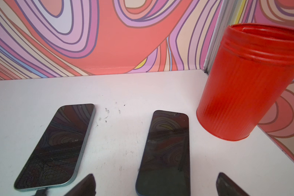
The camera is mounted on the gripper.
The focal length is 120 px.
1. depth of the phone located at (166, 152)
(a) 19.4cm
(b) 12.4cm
(a) 19.4cm
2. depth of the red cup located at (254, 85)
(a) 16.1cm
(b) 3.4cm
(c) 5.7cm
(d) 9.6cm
(a) 16.1cm
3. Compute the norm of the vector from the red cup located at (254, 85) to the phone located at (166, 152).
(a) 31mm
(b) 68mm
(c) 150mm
(c) 150mm
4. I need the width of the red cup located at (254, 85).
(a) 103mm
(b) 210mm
(a) 103mm
